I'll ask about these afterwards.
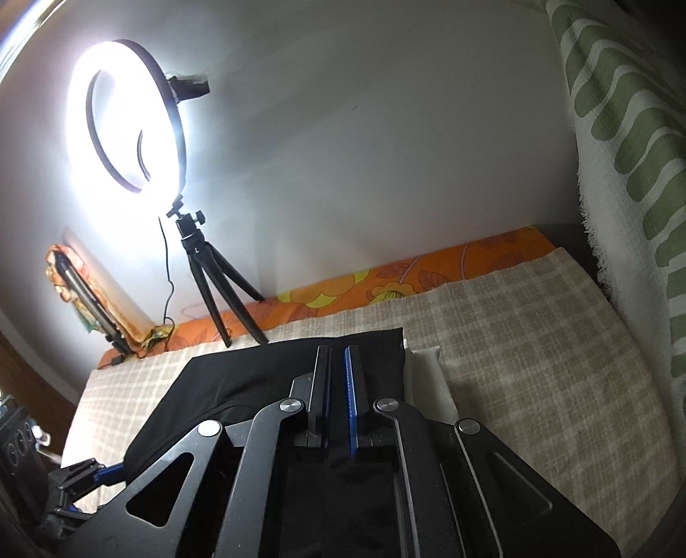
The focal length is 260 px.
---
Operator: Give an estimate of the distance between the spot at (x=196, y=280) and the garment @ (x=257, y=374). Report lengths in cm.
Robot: 18.4
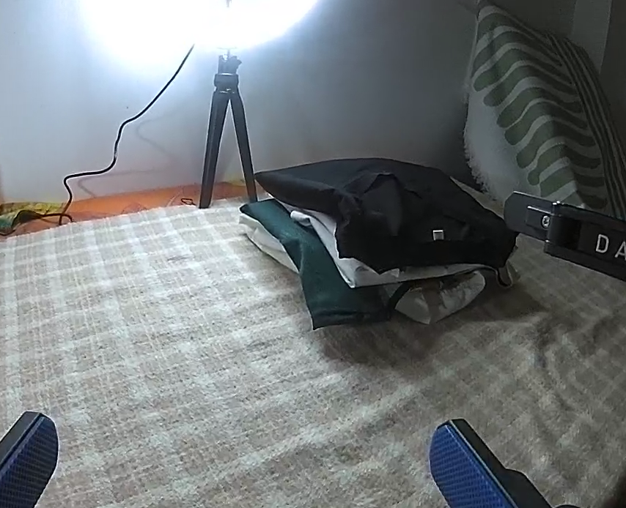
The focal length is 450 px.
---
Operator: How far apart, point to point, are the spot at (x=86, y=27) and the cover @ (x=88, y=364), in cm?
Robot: 41.5
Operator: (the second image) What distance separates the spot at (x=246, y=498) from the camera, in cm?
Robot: 23.7
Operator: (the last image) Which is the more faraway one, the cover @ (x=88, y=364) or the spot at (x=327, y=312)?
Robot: spot at (x=327, y=312)
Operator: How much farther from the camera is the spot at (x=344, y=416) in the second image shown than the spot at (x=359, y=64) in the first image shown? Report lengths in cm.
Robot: 9.1
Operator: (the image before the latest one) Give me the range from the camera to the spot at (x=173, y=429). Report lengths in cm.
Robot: 18.0
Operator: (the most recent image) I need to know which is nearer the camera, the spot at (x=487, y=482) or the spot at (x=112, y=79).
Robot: spot at (x=487, y=482)
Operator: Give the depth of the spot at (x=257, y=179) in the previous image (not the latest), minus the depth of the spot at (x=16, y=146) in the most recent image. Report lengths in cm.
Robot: -16.4
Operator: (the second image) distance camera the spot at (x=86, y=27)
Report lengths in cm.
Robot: 45.6
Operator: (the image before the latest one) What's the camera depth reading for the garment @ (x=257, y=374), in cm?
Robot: 20.9
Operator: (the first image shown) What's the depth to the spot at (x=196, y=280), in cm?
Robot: 31.9
